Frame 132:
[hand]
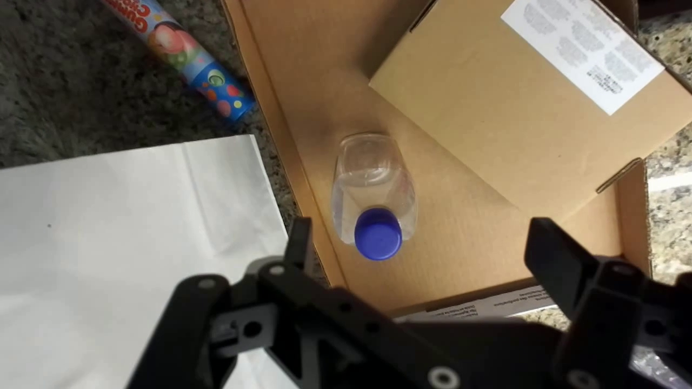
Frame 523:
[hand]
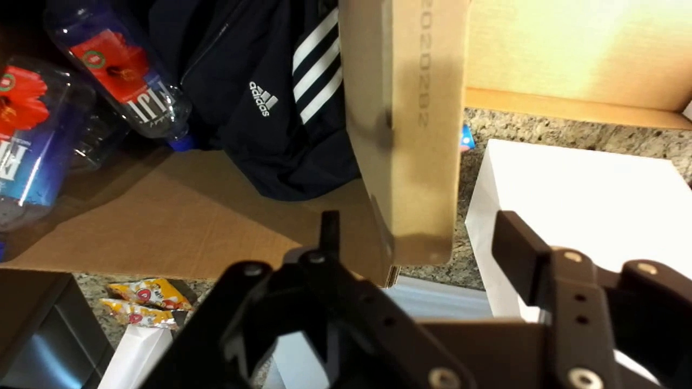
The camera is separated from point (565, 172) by 488 millimeters.
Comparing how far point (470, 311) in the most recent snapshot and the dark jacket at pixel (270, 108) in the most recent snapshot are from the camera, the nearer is the dark jacket at pixel (270, 108) in the most recent snapshot.
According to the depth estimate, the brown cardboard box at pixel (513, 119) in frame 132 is 354 millimeters from the camera.
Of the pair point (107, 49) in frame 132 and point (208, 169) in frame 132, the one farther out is point (107, 49) in frame 132.
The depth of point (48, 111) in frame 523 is 347 millimeters.
